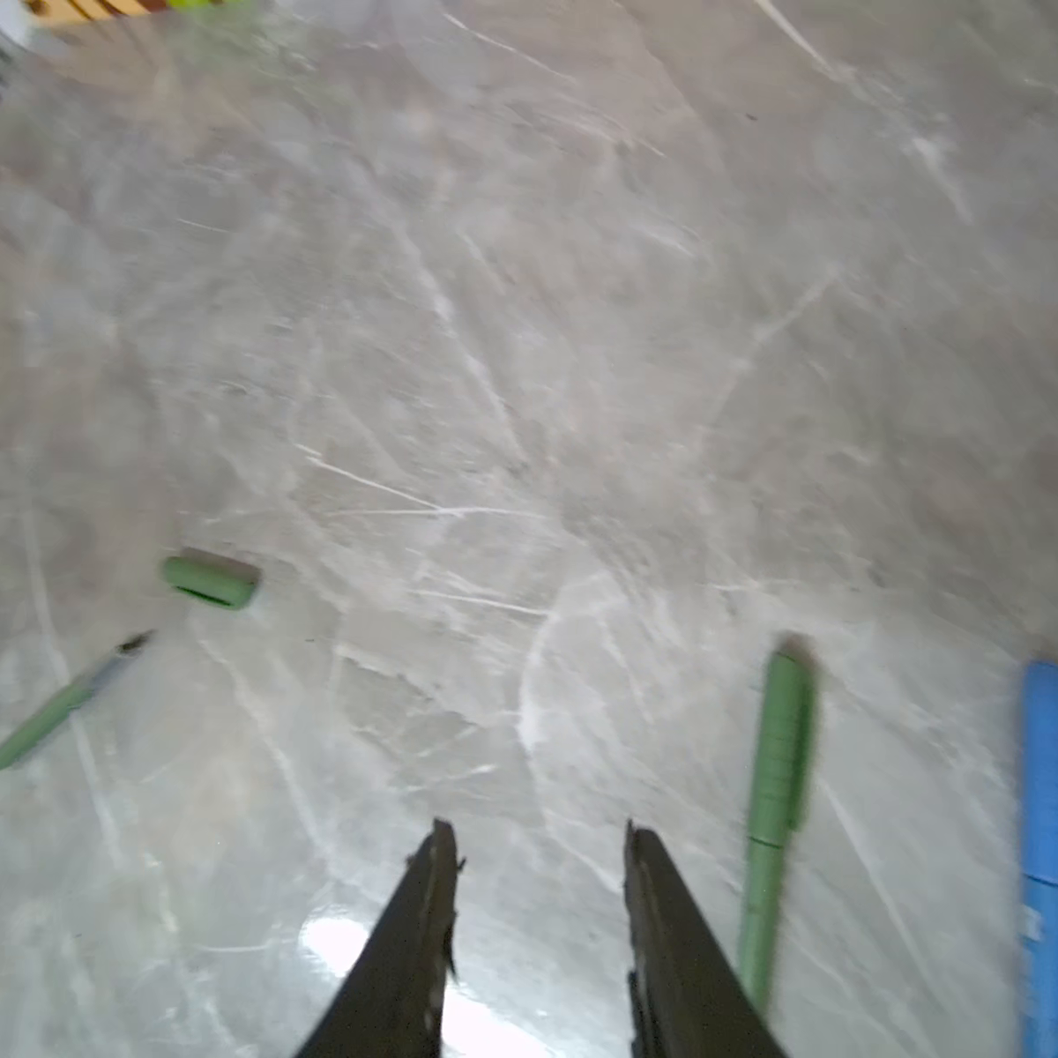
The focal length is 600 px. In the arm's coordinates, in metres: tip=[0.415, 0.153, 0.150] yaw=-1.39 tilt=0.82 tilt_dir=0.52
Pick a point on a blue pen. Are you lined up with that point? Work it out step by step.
Blue pen: at (1051, 823)
Spot straight below the gripper: (654, 781)
Error right in the picture: about 0.115 m
Error up in the picture: about -0.008 m
Picture right, in the arm's axes = (cos(yaw), sin(yaw)) = (cos(-1.39), sin(-1.39)) = (0.180, -0.984)
Picture up, in the arm's axes = (-sin(yaw), cos(yaw)) = (0.984, 0.180)
Move = error right * picture right + error up * picture up = 0.115 * (0.180, -0.984) + (-0.008) * (0.984, 0.180) = (0.013, -0.115) m
Goal = tip + move = (0.415, 0.153) + (0.013, -0.115) = (0.428, 0.038) m
Length of the move = sqrt(0.013^2 + (-0.115)^2) = 0.116 m
Lined up (within 0.02 m)? 0.116 >= 0.02, so no
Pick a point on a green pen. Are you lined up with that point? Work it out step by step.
Green pen: at (775, 760)
Spot straight below the gripper: (654, 781)
Error right in the picture: about 0.043 m
Error up in the picture: about 0.007 m
Picture right, in the arm's axes = (cos(yaw), sin(yaw)) = (cos(-1.39), sin(-1.39)) = (0.180, -0.984)
Picture up, in the arm's axes = (-sin(yaw), cos(yaw)) = (0.984, 0.180)
Move = error right * picture right + error up * picture up = 0.043 * (0.180, -0.984) + 0.007 * (0.984, 0.180) = (0.015, -0.041) m
Goal = tip + move = (0.415, 0.153) + (0.015, -0.041) = (0.430, 0.112) m
Length of the move = sqrt(0.015^2 + (-0.041)^2) = 0.044 m
Lined up (within 0.02 m)? 0.044 >= 0.02, so no
